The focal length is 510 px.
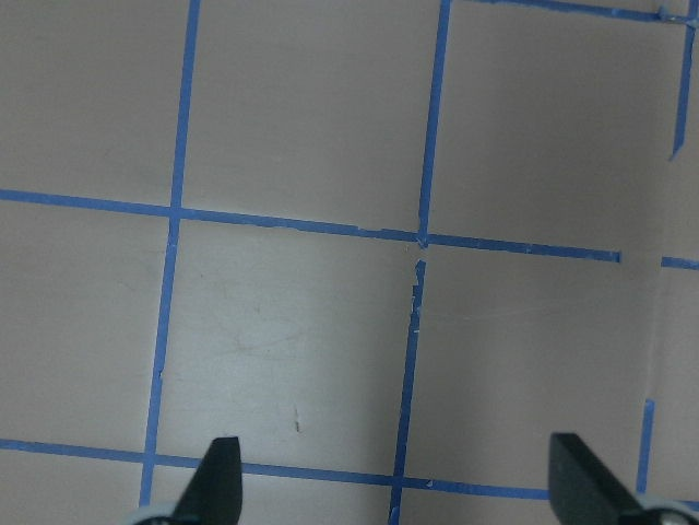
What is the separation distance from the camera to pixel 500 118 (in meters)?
0.49

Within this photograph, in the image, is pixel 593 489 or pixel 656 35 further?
pixel 656 35

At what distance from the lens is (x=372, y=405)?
48.8 cm

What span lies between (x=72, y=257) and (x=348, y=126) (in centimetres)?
29.1

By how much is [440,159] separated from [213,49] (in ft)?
0.79

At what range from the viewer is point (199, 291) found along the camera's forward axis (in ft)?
1.59

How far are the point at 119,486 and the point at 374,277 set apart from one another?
31.5cm

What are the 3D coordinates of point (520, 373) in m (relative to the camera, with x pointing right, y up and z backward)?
(0.163, -0.105, -0.491)

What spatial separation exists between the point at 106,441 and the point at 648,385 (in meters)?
0.53

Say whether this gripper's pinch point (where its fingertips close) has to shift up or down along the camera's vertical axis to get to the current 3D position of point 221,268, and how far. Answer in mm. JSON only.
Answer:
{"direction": "up", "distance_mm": 54}

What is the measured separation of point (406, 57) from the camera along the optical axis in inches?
19.17

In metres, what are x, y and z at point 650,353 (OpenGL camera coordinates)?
(0.291, -0.087, -0.493)

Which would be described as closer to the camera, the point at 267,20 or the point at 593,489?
the point at 593,489

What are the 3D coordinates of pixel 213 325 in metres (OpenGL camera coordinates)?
(-0.133, -0.058, -0.484)

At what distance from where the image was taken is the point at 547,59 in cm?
49.0

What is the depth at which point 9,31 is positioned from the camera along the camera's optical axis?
477 mm

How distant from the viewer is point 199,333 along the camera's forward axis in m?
0.48

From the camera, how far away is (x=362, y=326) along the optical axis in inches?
19.18

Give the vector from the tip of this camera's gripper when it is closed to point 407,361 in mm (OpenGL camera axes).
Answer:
(41, -36, -328)

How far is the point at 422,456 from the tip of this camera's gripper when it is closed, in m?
0.36

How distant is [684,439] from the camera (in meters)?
0.49

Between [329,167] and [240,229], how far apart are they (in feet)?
0.34

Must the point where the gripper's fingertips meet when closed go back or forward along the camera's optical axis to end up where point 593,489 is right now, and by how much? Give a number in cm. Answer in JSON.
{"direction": "back", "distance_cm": 4.3}

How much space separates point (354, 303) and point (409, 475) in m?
0.17
